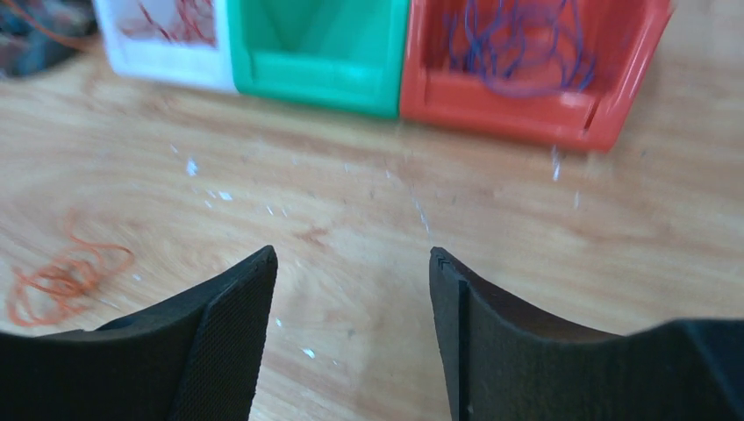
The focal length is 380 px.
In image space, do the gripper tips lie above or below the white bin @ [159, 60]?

In the 2D image, the gripper tips are below the white bin @ [159, 60].

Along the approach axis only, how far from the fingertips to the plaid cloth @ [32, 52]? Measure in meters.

Something like 0.263 meters.

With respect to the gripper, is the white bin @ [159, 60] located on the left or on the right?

The white bin @ [159, 60]? left.

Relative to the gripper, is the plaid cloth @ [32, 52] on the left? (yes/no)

Yes

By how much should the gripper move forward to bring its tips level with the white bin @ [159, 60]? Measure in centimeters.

Looks like 18.7 centimeters.

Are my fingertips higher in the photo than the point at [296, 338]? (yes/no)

Yes.

